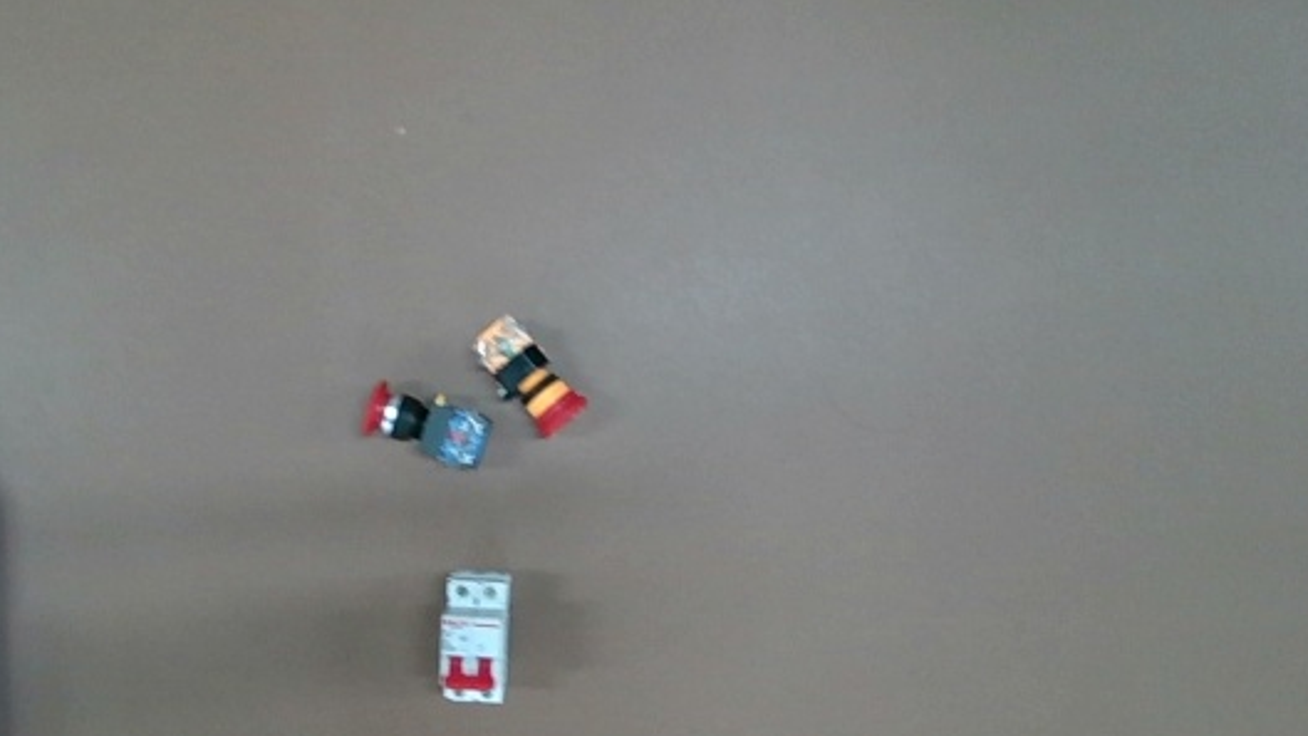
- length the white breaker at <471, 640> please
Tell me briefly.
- 7.7 centimeters, roughly.
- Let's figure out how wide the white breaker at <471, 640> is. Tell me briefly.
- That'd be about 4.2 centimeters.
